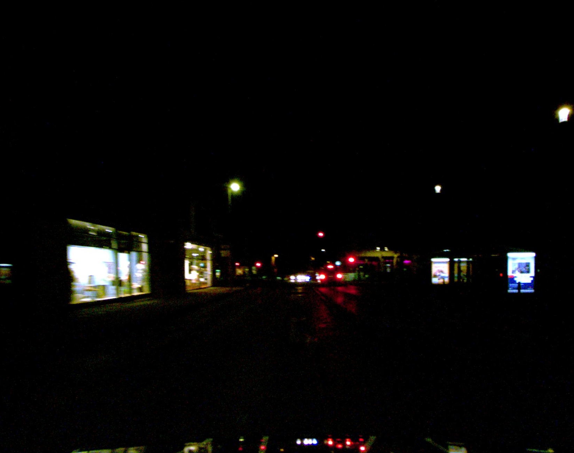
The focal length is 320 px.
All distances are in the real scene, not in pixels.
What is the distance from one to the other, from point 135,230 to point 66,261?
16.2ft

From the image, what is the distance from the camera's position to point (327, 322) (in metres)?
9.74

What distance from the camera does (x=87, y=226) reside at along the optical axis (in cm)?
1370

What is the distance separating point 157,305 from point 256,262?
45.6m

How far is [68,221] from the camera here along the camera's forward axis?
1126 cm

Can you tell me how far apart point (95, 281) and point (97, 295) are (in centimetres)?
81

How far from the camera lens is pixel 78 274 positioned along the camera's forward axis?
41.1 ft

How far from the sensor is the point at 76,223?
12687 millimetres

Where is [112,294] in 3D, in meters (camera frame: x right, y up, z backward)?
(-8.62, -3.25, -14.66)

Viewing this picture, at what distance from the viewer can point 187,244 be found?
2256 cm

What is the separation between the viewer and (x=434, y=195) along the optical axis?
49.3m

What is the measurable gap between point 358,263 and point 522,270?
30.9 metres

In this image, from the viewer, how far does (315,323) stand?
9687 mm

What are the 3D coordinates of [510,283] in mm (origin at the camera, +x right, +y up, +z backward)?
(10475, -2746, -15426)

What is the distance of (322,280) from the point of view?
1172 inches

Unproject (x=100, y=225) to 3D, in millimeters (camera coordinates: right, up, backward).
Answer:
(-7917, 53, -13019)
